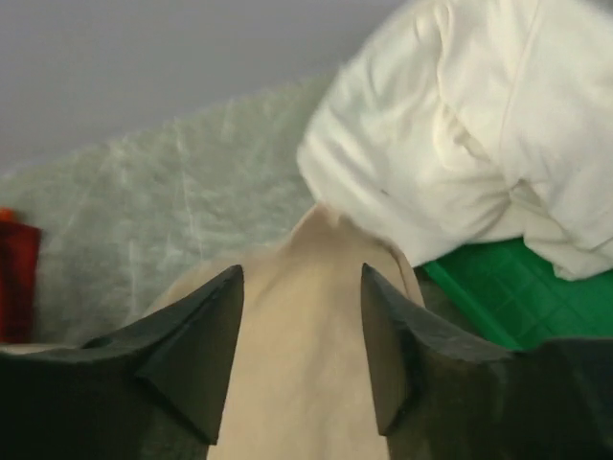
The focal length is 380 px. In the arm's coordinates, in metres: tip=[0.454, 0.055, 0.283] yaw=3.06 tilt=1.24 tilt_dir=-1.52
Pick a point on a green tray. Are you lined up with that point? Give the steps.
Green tray: at (508, 289)
Spot straight below the gripper: (407, 326)
Offset right in the image ≈ 0.095 m
Offset up in the image ≈ 0.030 m
Image right, in the arm's axes = (cos(yaw), sin(yaw)) = (cos(3.06), sin(3.06)) = (-0.997, 0.082)
Image up, in the arm's axes = (-sin(yaw), cos(yaw)) = (-0.082, -0.997)
Move = offset right · image right + offset up · image up = 0.095 · (-0.997, 0.082) + 0.030 · (-0.082, -0.997) = (-0.097, -0.022) m
New position = tip + move = (0.454, 0.055) + (-0.097, -0.022) = (0.357, 0.033) m
Length of the move = √((-0.097)² + (-0.022)²) = 0.099 m
Lined up (within 0.02 m)? 0.099 ≥ 0.02, so no
